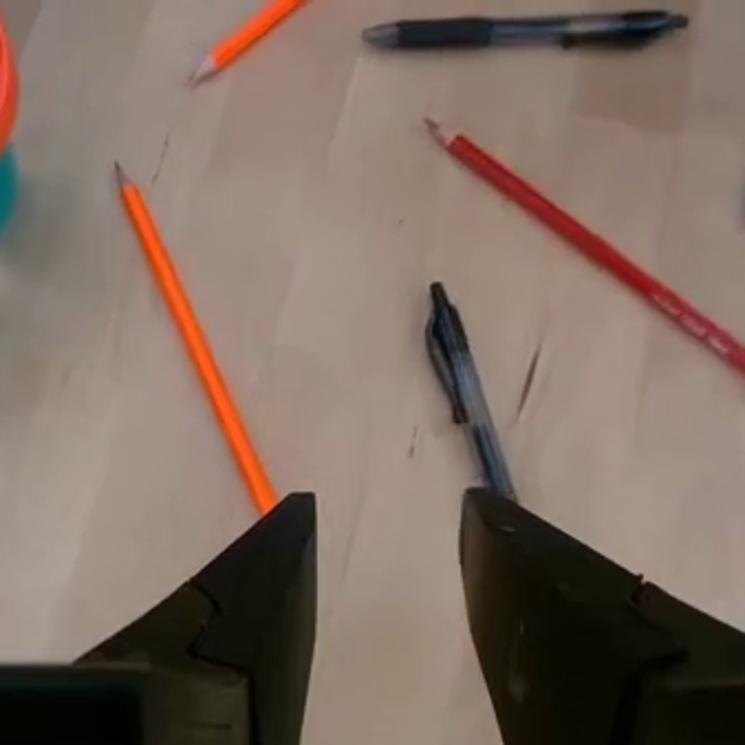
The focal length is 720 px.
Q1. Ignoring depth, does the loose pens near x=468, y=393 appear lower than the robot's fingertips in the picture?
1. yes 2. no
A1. 2

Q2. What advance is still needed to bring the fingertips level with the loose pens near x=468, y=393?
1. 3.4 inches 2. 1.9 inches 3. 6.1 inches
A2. 3

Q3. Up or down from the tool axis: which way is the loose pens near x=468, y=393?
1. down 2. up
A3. 1

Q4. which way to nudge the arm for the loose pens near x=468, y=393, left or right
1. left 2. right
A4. 2

